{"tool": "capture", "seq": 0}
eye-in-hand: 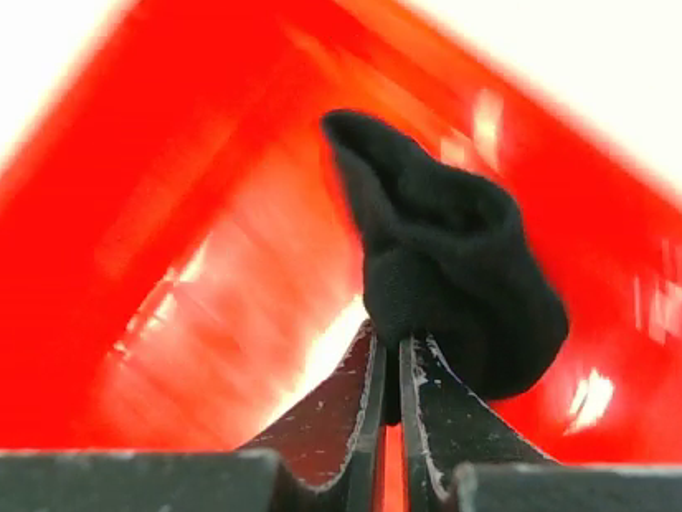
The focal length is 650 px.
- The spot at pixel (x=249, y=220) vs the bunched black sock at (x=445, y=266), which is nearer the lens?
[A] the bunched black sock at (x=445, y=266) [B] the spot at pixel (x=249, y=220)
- [A] the bunched black sock at (x=445, y=266)
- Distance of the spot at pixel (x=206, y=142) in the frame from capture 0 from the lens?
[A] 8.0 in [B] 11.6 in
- [B] 11.6 in
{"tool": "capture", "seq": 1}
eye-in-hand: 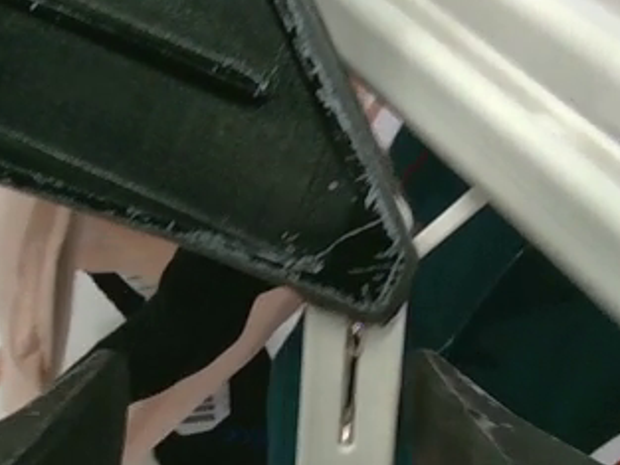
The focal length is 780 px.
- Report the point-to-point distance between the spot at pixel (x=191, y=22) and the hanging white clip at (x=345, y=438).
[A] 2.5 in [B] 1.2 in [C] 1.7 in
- [A] 2.5 in
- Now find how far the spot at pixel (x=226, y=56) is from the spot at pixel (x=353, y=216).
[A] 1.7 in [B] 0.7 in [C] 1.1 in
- [C] 1.1 in
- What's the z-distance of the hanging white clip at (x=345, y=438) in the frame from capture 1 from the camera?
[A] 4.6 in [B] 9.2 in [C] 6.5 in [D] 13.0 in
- [A] 4.6 in
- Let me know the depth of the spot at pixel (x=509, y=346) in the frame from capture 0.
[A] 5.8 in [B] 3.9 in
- [A] 5.8 in
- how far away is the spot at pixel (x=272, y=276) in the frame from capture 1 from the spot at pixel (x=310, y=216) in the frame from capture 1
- 0.4 in
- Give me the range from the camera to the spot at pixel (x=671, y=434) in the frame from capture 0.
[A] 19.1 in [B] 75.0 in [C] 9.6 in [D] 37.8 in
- [C] 9.6 in
